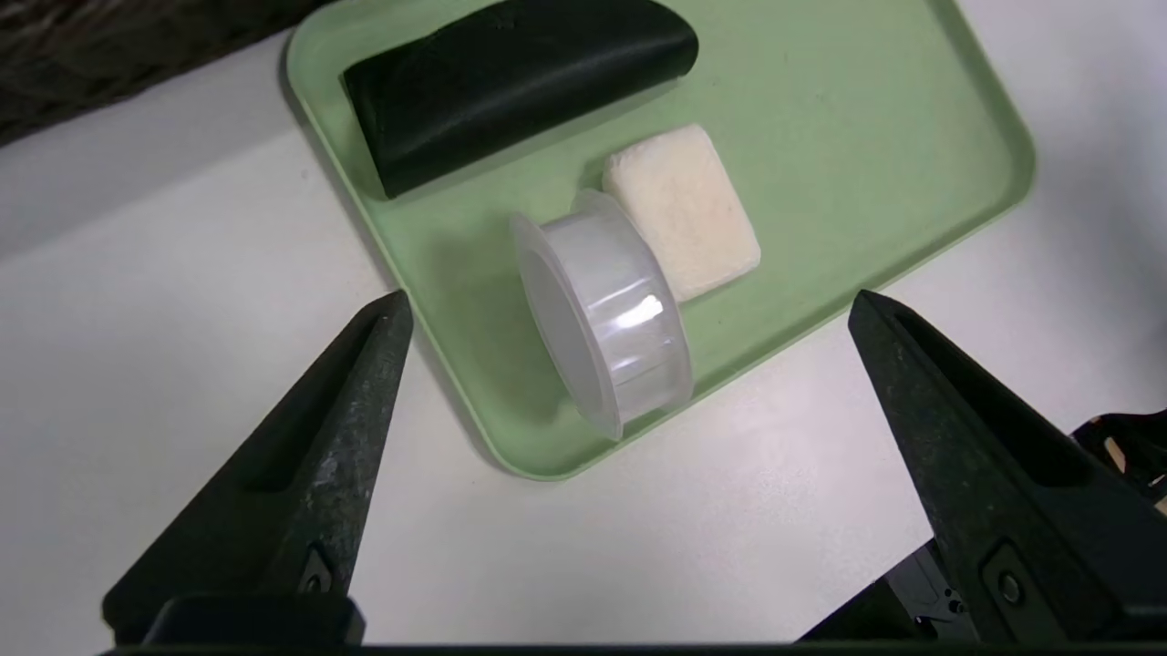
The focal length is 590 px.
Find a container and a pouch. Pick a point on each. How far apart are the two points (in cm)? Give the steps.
Container: pixel (603, 311), depth: about 21.4 cm
Pouch: pixel (511, 87), depth: about 28.0 cm
Difference across the image: about 11.6 cm
Depth difference = 28.0 - 21.4 = 6.6 cm
Distance = sqrt(difference across the image^2 + depth difference^2) = sqrt(11.6^2 + 6.6^2) = 13.3 cm
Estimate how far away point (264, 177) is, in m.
0.292
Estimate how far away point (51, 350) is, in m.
0.269
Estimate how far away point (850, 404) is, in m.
0.337
